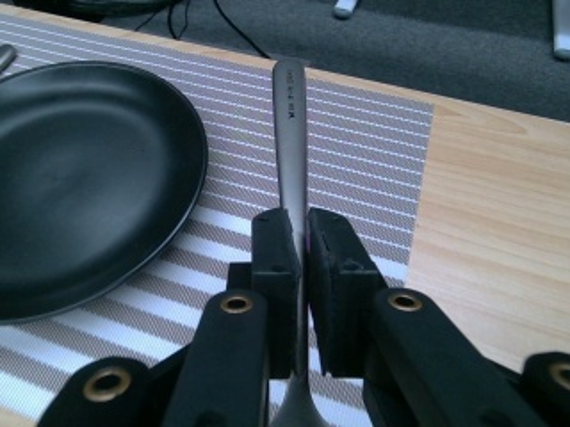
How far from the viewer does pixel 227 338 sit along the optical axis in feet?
0.197

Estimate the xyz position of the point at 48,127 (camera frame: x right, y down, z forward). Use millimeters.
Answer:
(-180, -66, 285)

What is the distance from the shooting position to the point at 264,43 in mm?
1273

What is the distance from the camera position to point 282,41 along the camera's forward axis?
1279 millimetres

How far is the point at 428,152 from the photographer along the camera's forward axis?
0.966 ft

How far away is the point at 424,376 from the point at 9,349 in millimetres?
245

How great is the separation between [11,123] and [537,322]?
1.254 feet

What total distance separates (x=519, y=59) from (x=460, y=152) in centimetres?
121.2

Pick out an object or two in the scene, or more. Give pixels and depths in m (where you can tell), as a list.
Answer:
- striped placemat (360, 152): 0.293 m
- silver utensil (291, 125)
- black plate (38, 187): 0.260 m

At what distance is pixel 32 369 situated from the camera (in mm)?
208

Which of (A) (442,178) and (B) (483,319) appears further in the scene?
(A) (442,178)

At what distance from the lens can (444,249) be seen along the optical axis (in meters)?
0.254

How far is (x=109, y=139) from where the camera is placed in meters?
0.282

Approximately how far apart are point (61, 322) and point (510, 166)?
31.9cm

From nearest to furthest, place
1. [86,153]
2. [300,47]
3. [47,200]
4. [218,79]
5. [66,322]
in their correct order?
[66,322], [47,200], [86,153], [218,79], [300,47]

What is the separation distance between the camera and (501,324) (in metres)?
0.230

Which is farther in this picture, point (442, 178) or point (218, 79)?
point (218, 79)

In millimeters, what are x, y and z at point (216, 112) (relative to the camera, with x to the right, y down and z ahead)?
(-56, -81, 311)
